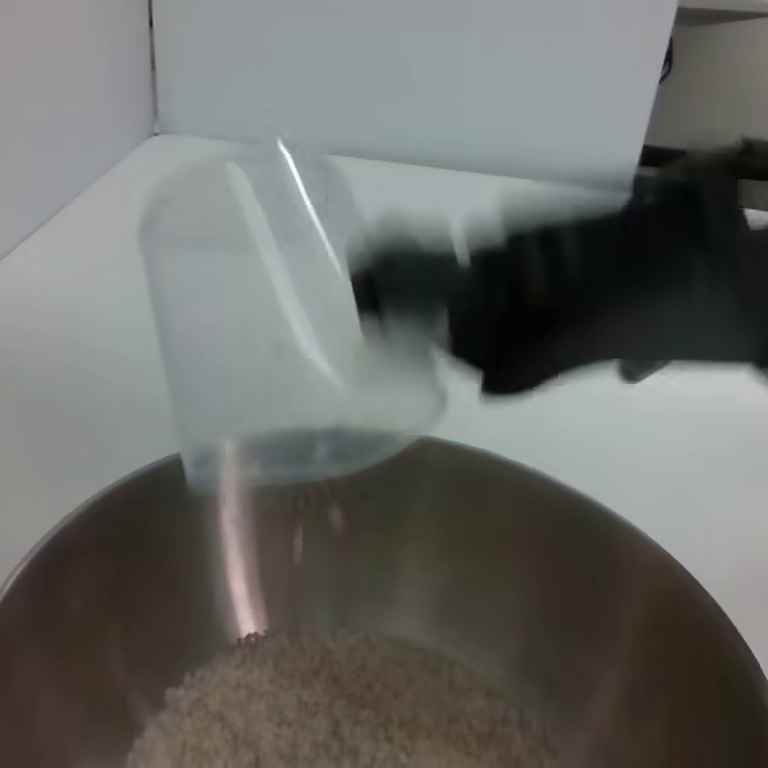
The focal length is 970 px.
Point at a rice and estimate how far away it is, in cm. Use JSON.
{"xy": [320, 700], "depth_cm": 36.3}
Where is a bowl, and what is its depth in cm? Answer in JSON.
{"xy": [445, 548], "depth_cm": 37.7}
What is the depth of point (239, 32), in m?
0.78
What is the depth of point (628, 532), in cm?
33.2
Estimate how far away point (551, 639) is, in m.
0.35
